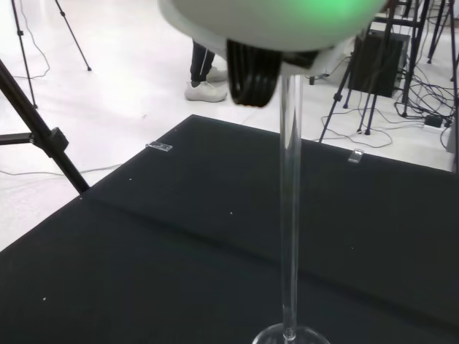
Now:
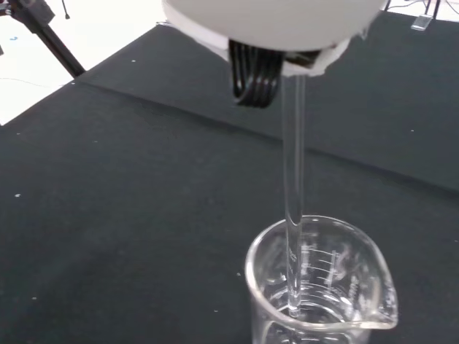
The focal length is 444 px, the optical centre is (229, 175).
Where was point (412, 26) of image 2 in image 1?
[348, 161]
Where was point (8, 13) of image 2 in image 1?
[31, 141]
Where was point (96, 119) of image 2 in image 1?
[102, 231]
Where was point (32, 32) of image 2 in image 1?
[49, 156]
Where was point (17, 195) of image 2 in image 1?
[43, 299]
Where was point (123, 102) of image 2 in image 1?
[124, 217]
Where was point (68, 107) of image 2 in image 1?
[77, 220]
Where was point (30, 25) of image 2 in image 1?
[48, 151]
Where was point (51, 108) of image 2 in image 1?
[62, 221]
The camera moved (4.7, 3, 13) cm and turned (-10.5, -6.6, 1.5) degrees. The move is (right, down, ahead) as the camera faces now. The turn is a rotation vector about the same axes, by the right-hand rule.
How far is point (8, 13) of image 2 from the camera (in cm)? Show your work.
In image 1: (31, 141)
Lens distortion: small
With the camera's turn undone = (31, 141) rotated by (10.5, 6.6, -1.5) degrees = (83, 65)
Shift in x = 83 − 8 = 75 px
Pixels from centre = 83 − 229 = -146 px
Depth = (focal length × move right − pixels from centre × move ahead) ÷ shift = (444 × 4.7 − (-146) × 13) ÷ 75 = (2086.8 − (-1898)) ÷ 75 = 3984.8 ÷ 75 = 53.1 cm
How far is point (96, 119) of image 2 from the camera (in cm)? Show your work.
In image 1: (102, 231)
Lens distortion: small
With the camera's turn undone = (102, 231) rotated by (10.5, 6.6, -1.5) degrees = (157, 151)
Shift in x = 157 − 96 = 61 px
Pixels from centre = 157 − 229 = -72 px
Depth = (focal length × move right − pixels from centre × move ahead) ÷ shift = (444 × 4.7 − (-72) × 13) ÷ 61 = (2086.8 − (-936)) ÷ 61 = 3022.8 ÷ 61 = 49.6 cm
